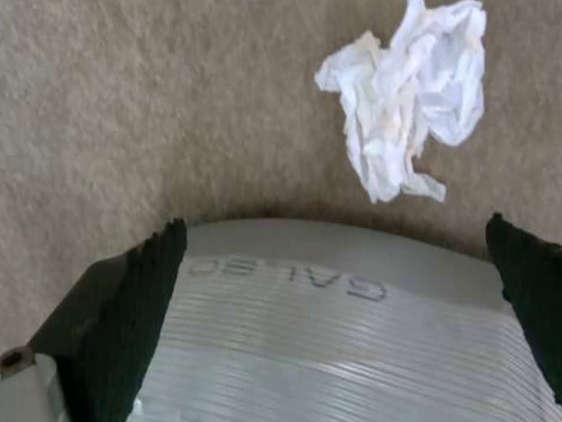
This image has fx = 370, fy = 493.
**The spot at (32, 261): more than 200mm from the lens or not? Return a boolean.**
True

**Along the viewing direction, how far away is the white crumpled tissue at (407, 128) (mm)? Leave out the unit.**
211

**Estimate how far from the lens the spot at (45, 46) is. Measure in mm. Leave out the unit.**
300

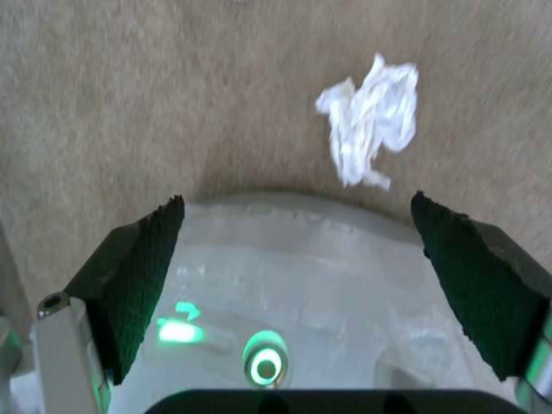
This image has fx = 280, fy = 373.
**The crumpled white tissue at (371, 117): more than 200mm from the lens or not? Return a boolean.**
True

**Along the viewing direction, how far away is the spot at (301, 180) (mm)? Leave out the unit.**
328

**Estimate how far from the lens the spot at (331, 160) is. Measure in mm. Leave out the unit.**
307

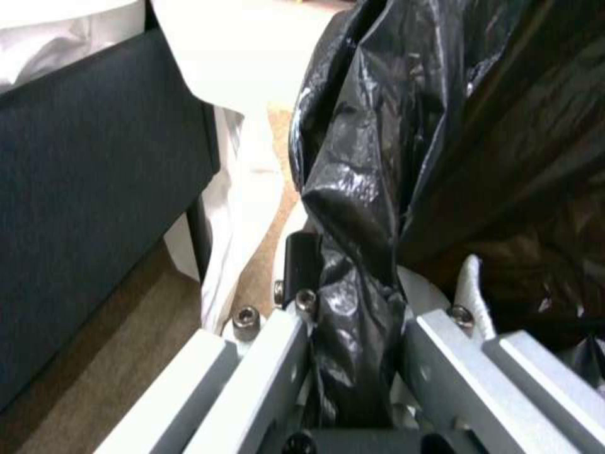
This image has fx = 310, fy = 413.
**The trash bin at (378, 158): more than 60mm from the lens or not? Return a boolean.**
True

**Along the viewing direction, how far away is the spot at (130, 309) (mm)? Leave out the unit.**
490

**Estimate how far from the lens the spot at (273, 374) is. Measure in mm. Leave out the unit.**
74

